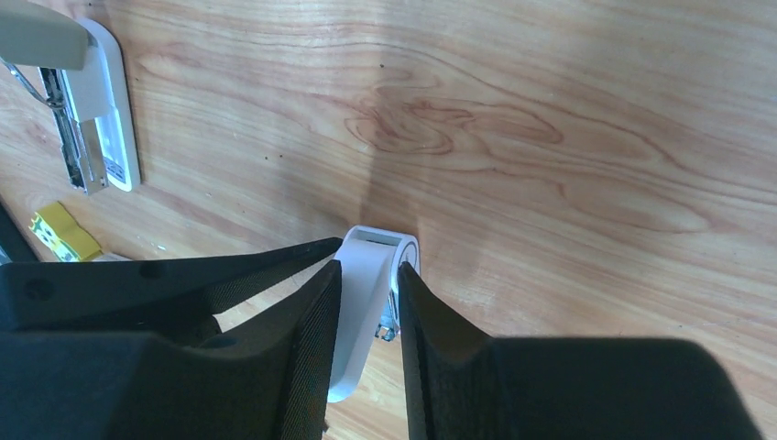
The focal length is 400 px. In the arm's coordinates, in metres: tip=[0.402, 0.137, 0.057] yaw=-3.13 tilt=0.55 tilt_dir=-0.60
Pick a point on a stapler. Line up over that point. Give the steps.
Stapler: pixel (63, 45)
Going straight down, the gripper lands at: (379, 257)
Offset right in the image ≈ -0.162 m
Offset up in the image ≈ 0.067 m
Image right, in the arm's axes = (cos(yaw), sin(yaw)) = (cos(-3.13), sin(-3.13)) = (-1.000, -0.012)
Image up, in the arm's axes = (-sin(yaw), cos(yaw)) = (0.012, -1.000)
Move = offset right × image right + offset up × image up = -0.162 × (-1.000, -0.012) + 0.067 × (0.012, -1.000) = (0.163, -0.065) m
Goal = tip + move = (0.402, 0.137) + (0.163, -0.065) = (0.565, 0.072) m
Length of the move = √(0.163² + (-0.065)²) = 0.175 m
Already lined up (within 0.02 m)? 0.175 ≥ 0.02, so no
